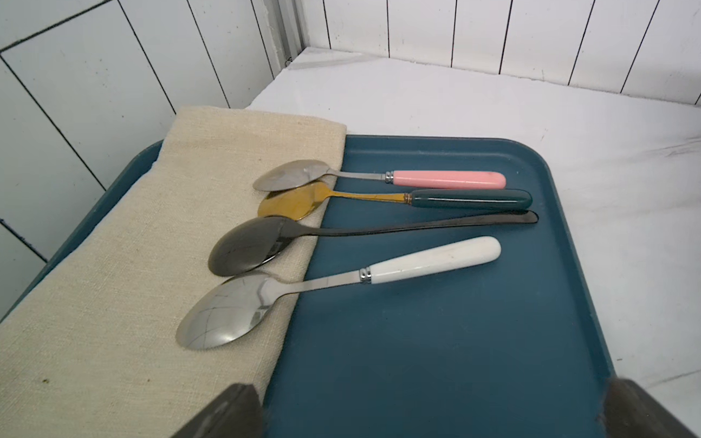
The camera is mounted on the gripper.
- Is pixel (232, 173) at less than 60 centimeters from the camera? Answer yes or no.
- yes
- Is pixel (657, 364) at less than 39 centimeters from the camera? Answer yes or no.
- yes
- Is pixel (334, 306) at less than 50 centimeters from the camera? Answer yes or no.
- yes
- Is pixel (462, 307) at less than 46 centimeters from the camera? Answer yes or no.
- yes
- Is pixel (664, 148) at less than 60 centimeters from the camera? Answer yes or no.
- yes
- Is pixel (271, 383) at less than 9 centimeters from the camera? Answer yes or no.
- no
